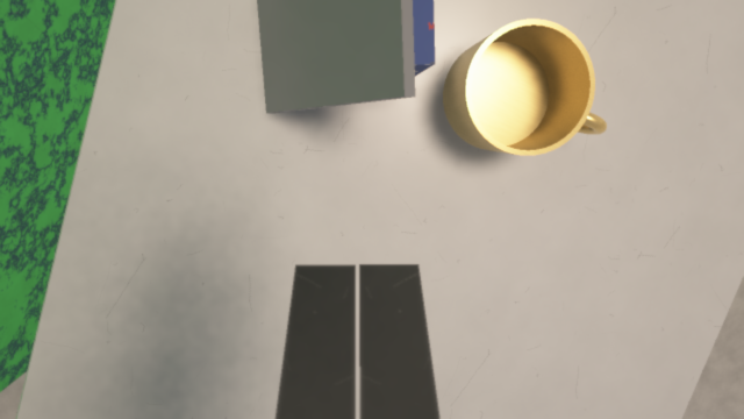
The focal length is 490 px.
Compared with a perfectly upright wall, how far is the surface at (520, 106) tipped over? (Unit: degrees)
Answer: 90
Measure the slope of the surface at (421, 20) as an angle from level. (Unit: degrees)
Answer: 0
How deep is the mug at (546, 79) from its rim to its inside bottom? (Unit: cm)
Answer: 6.6
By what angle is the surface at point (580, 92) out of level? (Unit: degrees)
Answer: 90
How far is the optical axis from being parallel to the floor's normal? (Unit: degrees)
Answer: 10
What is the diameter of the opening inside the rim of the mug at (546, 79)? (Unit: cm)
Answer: 8.6
